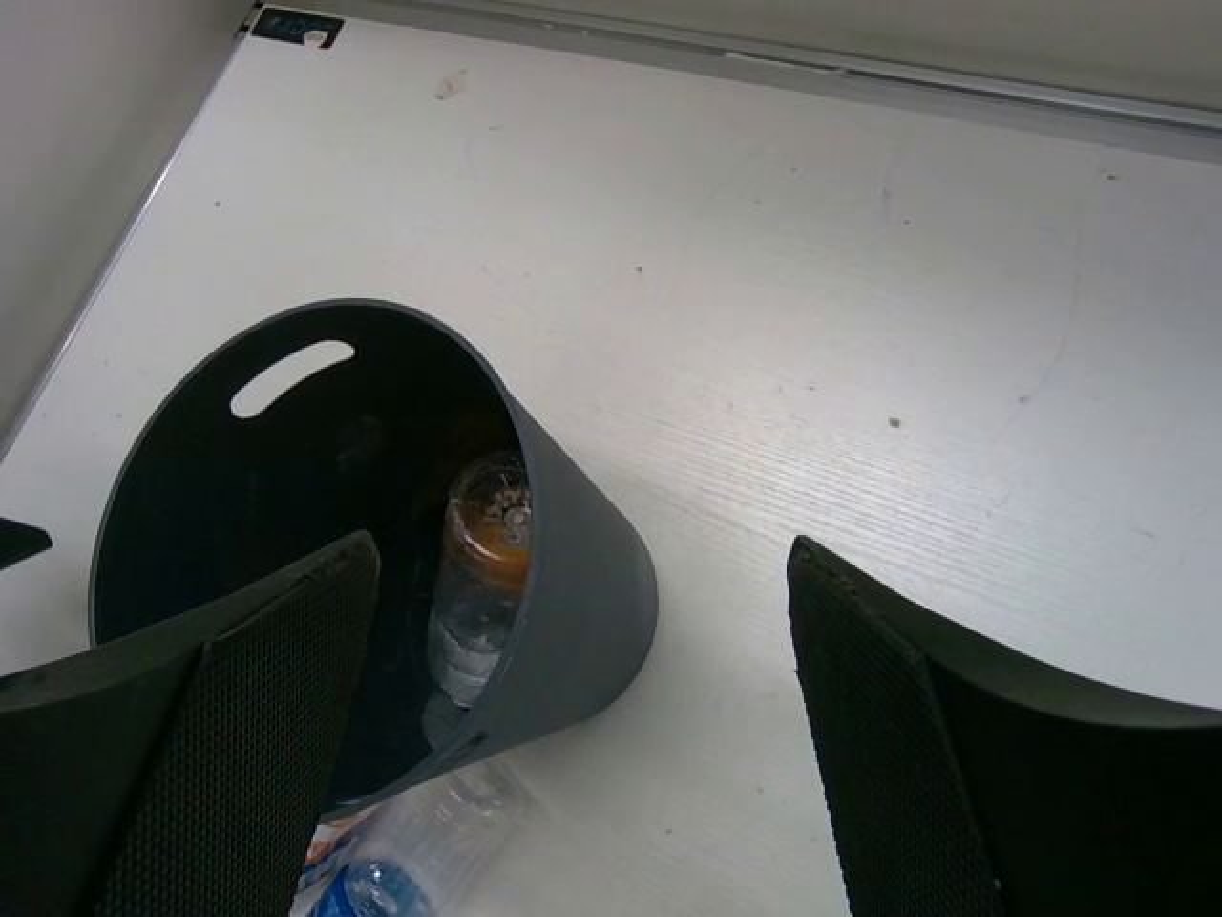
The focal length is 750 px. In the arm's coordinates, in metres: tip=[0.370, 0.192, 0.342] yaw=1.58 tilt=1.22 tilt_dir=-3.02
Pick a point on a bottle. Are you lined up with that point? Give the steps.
Bottle: pixel (430, 839)
Going straight down, the gripper lands at: (759, 660)
Gap right in the image ≈ -0.210 m
Gap up in the image ≈ -0.110 m
Image right, in the arm's axes = (cos(yaw), sin(yaw)) = (cos(1.58), sin(1.58)) = (-0.009, 1.000)
Image up, in the arm's axes = (-sin(yaw), cos(yaw)) = (-1.000, -0.009)
Move = gap right × image right + gap up × image up = -0.210 × (-0.009, 1.000) + (-0.110) × (-1.000, -0.009) = (0.112, -0.209) m
Goal = tip + move = (0.370, 0.192) + (0.112, -0.209) = (0.482, -0.017) m
Length of the move = √(0.112² + (-0.209)²) = 0.237 m
Lined up (within 0.02 m)? 0.237 ≥ 0.02, so no
